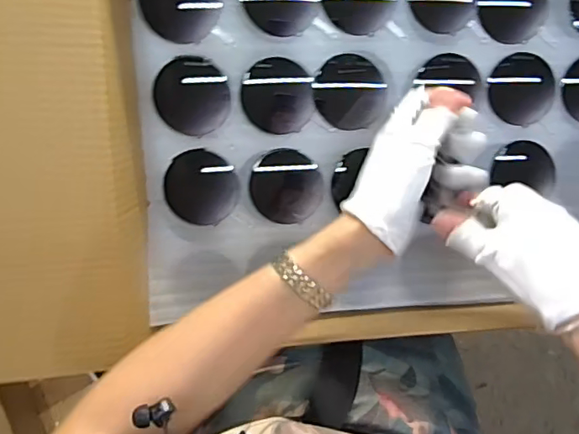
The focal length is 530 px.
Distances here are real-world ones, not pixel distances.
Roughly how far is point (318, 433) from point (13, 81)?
0.30m

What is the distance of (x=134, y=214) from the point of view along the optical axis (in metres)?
0.42

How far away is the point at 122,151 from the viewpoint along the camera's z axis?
0.40 metres

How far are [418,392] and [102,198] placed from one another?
0.945ft

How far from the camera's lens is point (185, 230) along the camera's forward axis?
19.07 inches

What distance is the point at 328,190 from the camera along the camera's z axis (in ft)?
1.54

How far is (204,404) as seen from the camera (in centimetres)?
36.5

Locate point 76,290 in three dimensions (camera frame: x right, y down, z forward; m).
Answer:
(-0.151, 0.052, 0.402)

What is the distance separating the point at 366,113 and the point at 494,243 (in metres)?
0.17

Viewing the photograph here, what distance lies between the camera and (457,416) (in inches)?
17.56

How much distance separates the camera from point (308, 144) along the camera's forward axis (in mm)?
465

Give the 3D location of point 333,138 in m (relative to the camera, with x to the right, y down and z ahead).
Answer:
(0.040, -0.070, 0.464)

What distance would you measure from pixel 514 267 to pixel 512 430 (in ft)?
4.18

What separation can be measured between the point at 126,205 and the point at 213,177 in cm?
17.5

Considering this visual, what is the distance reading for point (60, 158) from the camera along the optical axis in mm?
386

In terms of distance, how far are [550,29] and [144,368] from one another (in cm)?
43.2

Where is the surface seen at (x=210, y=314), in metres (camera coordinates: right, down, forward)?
(-0.050, 0.063, 0.358)

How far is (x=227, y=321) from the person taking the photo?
35.5 cm
